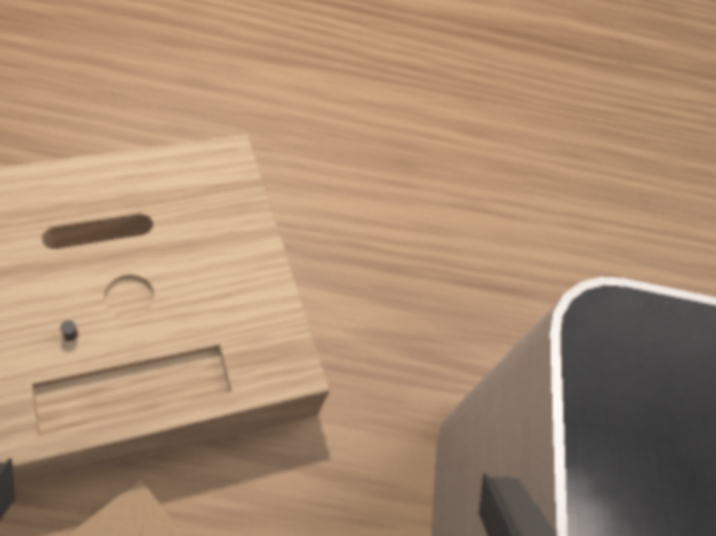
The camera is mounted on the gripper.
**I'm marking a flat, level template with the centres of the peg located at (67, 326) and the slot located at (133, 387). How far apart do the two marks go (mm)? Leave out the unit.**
33

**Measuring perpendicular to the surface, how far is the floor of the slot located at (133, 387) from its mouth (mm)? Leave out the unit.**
5

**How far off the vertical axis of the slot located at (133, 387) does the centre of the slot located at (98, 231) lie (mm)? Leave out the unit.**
71

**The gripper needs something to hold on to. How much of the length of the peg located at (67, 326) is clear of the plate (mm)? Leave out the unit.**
7

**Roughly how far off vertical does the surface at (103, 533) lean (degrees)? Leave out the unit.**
90

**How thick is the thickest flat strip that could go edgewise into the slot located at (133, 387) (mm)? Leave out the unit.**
20

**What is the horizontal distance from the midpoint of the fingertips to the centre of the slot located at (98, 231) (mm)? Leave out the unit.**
139

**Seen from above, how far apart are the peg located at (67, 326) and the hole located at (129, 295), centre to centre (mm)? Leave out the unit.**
27

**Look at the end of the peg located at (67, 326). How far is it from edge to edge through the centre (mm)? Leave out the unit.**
6

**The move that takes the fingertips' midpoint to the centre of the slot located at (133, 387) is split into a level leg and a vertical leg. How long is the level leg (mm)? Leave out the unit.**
69

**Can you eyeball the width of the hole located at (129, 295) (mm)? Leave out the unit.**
20

